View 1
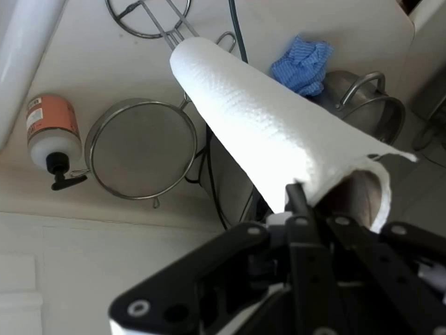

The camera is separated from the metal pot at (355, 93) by 66.1 cm.
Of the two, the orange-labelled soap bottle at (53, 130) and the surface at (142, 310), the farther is the orange-labelled soap bottle at (53, 130).
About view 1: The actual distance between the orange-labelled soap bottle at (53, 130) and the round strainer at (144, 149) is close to 20.6 cm.
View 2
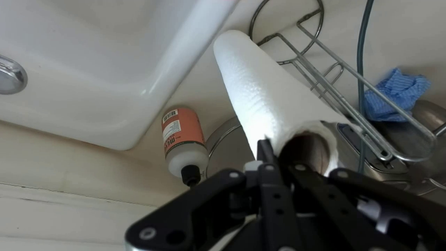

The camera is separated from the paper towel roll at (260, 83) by 18.8 cm.
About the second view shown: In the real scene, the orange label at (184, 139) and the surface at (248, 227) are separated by 29.7 cm, point to point.
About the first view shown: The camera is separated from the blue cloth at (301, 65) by 65.0 cm.
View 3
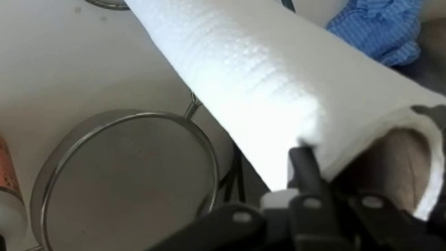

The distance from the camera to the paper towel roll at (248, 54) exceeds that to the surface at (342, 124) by 3.8 cm.
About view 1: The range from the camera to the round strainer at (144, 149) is 66.7 cm.
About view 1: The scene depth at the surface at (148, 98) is 61.5 cm.
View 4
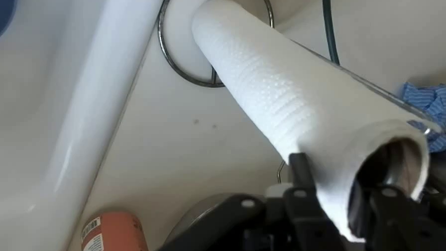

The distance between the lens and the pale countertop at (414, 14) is 47.9 cm.
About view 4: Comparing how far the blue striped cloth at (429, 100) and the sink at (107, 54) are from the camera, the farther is the blue striped cloth.
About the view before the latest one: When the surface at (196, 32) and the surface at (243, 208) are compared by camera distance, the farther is the surface at (196, 32).
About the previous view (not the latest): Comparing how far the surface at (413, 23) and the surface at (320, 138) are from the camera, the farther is the surface at (413, 23).
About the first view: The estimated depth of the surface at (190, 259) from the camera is 10.5 cm.
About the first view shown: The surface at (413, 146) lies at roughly 117.8 cm from the camera.
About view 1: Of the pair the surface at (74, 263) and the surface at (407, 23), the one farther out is the surface at (407, 23).
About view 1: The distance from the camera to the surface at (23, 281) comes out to 48.7 cm.
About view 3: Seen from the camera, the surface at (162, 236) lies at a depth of 61.1 cm.
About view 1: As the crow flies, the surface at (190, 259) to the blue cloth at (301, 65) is 61.1 cm.
